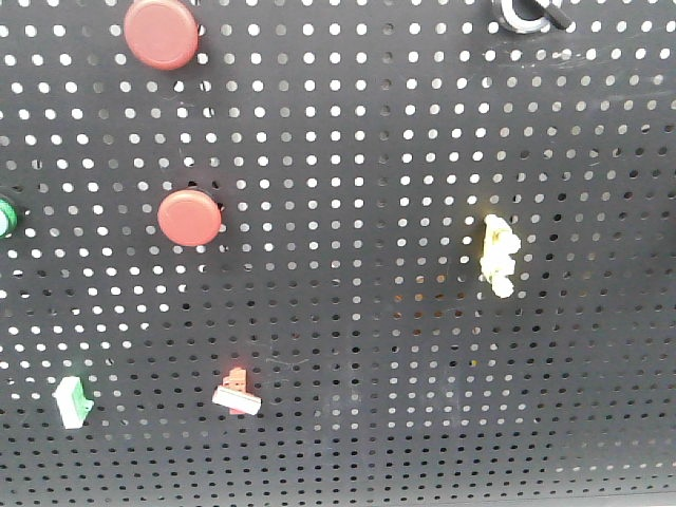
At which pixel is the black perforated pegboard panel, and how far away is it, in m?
(353, 155), 0.342 m
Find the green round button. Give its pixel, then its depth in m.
(8, 213), 0.332 m
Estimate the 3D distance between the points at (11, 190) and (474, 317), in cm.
33.9
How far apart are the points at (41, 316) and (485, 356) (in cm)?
34.1
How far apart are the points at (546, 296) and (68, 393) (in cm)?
37.4
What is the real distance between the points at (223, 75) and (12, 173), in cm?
15.1
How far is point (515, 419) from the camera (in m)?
0.452
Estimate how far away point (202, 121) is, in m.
0.326
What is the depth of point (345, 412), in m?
0.441
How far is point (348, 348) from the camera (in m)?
0.411
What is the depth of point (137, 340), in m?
0.396
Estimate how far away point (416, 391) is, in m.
0.432
